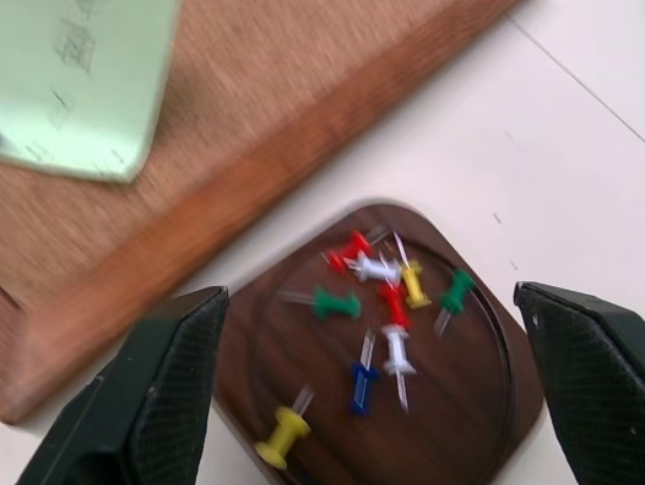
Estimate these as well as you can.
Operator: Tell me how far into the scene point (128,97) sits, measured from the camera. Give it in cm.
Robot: Around 14.3 cm.
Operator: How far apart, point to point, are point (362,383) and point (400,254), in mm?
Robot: About 45 mm apart.
